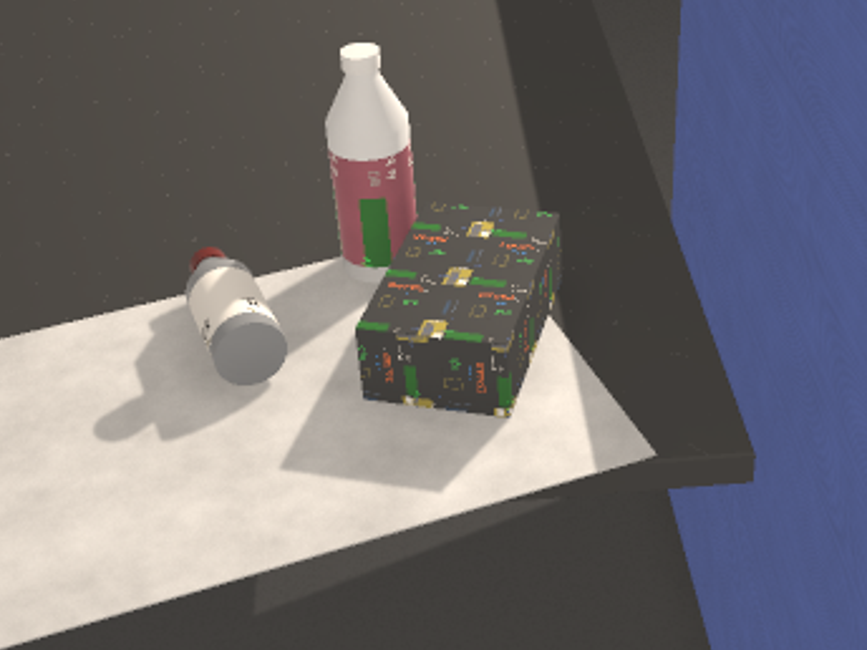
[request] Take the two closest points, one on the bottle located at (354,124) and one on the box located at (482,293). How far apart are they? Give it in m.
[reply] 0.01 metres
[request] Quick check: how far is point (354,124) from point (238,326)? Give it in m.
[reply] 0.18 metres
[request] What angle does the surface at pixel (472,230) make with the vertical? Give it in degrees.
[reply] 90 deg
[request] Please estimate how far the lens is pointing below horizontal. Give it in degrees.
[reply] 35 deg
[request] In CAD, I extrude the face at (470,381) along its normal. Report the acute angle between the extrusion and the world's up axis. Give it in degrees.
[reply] 90 deg
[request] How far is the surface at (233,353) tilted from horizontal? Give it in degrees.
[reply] 89 deg
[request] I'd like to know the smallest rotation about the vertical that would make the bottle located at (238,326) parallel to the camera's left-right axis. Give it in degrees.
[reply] 69 deg
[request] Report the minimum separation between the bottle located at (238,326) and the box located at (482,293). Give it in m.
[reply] 0.06 metres
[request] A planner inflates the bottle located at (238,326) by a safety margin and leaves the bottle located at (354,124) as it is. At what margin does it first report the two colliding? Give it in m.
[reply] 0.08 metres
